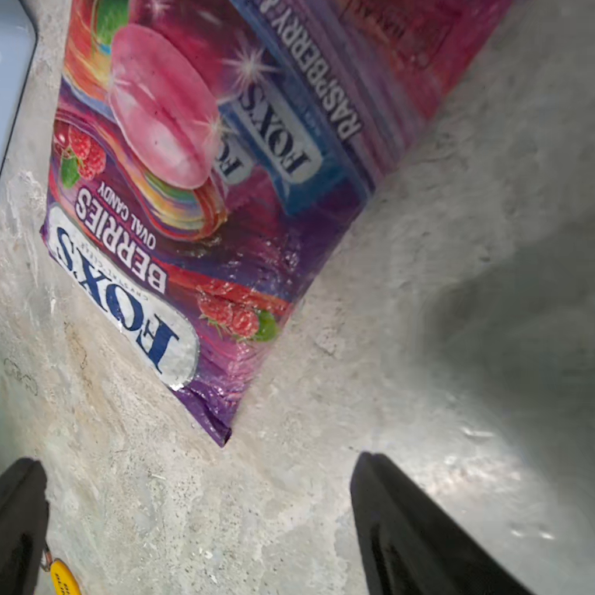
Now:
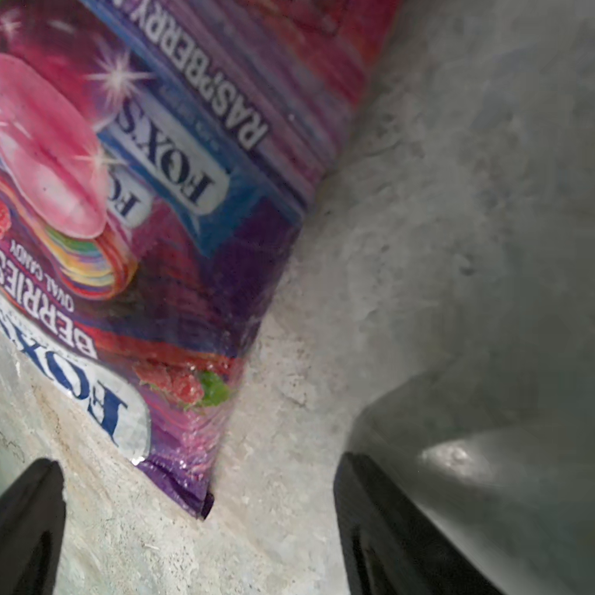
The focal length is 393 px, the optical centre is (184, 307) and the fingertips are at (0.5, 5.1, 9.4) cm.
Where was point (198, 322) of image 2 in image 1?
[269, 268]
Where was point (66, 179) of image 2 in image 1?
[180, 137]
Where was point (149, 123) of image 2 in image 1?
[267, 106]
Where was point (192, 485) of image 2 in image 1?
[222, 412]
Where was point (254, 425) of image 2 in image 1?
[284, 369]
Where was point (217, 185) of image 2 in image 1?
[312, 163]
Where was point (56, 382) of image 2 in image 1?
[109, 314]
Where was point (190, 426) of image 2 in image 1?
[238, 357]
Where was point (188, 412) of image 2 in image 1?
[240, 344]
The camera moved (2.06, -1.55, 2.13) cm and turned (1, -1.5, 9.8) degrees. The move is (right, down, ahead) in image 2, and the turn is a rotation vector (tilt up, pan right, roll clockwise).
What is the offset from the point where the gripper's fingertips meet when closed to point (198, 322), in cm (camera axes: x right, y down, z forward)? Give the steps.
In image 1: (269, 268)
Lens distortion: small
Without the rotation = (269, 268) rotated by (-1, 1.5, -9.8) degrees = (272, 260)
Shift in x = 272 - 198 = 74 px
Pixels from centre = 272 - 184 = 88 px
Depth = (focal length * move right - pixels from centre * move ahead) / shift = (393 * 2.06 - 88 * 2.13) / 74 = (809.58 - 187.44) / 74 = 622.14 / 74 = 8.4 cm
Right of the camera = (x - centre x) * depth / focal length = (198 - 184) * 8.4 / 393 = 0.3 cm
Down from the camera = (y - centre y) * depth / focal length = (322 - 307) * 8.4 / 393 = 0.3 cm
From the fingertips = (right, down, depth) - fingertips = (0.3, 0.3, 8.4) - (0.5, 5.1, 9.4) = (-0.2, -4.8, -1.0) cm
Between the fingers? no
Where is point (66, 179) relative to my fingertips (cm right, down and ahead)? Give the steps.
In image 1: (180, 137)
Lens distortion: small
Without the rotation = (180, 137) rotated by (-1, 1.5, -9.8) degrees = (162, 147)
Shift in x = 162 - 66 = 96 px
Pixels from centre = 162 - 184 = -22 px
Depth = (focal length * move right - pixels from centre * move ahead) / shift = (393 * 2.06 - (-22) * 2.13) / 96 = (809.58 - (-46.86)) / 96 = 856.44 / 96 = 8.9 cm
Right of the camera ≈ -2.7 cm
Down from the camera ≈ -2.7 cm
From the fingertips = (right, down, depth) - fingertips = (-2.7, -2.7, 8.9) - (0.5, 5.1, 9.4) = (-3.2, -7.8, -0.5) cm
Between the fingers? no
